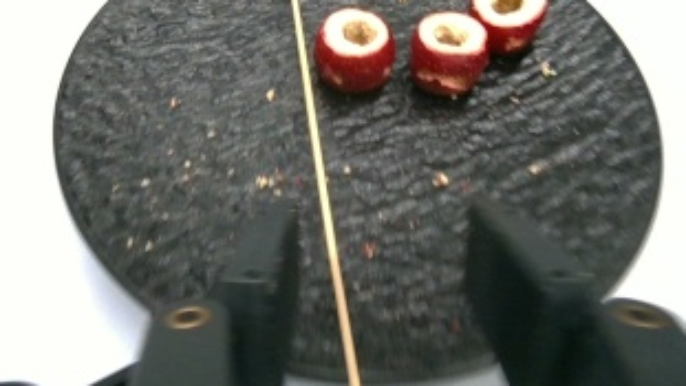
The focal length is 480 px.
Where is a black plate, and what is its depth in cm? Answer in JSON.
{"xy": [181, 148], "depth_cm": 16.3}
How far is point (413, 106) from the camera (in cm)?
18.4
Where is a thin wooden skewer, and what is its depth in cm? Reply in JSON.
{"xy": [334, 254], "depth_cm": 14.9}
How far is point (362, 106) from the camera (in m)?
0.182
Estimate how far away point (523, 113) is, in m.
0.180
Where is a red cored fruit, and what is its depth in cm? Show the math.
Pixel: (354, 45)
Edges: (354, 9), (354, 91)
Apparent size = 91 − 9 = 82 px
Actual size ≈ 3.0 cm
Depth = focal length × actual size ÷ apparent size = 480 × 3.0 ÷ 82 = 17.6 cm
